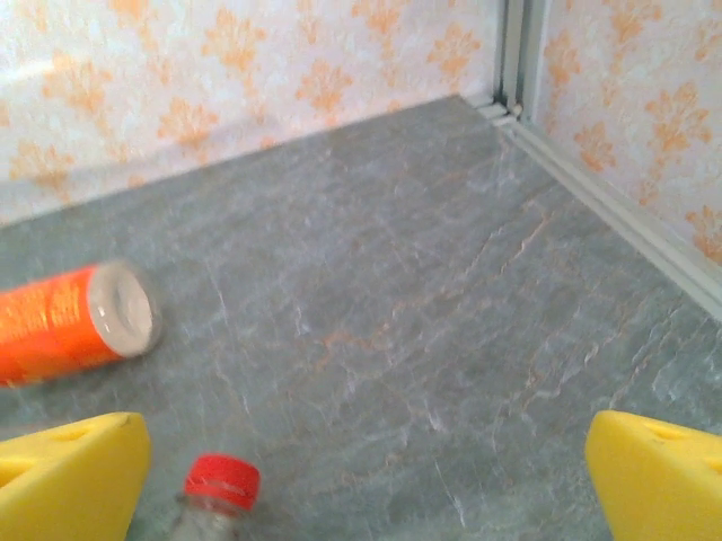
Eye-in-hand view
The along-axis distance from the fingertips to the orange label works out to thirteen centimetres.
For the fingers to line up with the orange label, the hand should shift seventeen centimetres to the left.
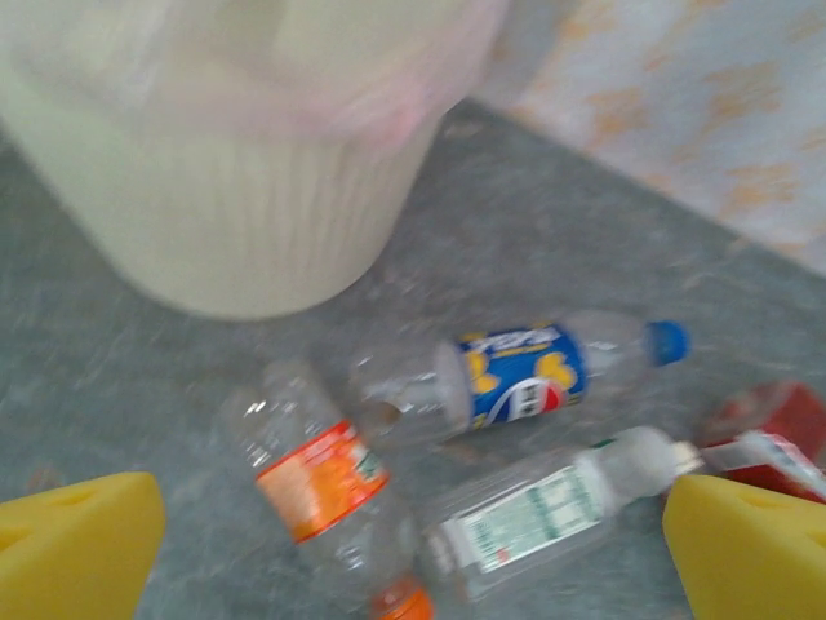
The along-axis distance from the fingertips to the red-and-orange label at [319, 483] works out to twelve centimetres.
For the fingers to line up with the red-and-orange label at [319, 483], the hand should shift five centimetres to the left.
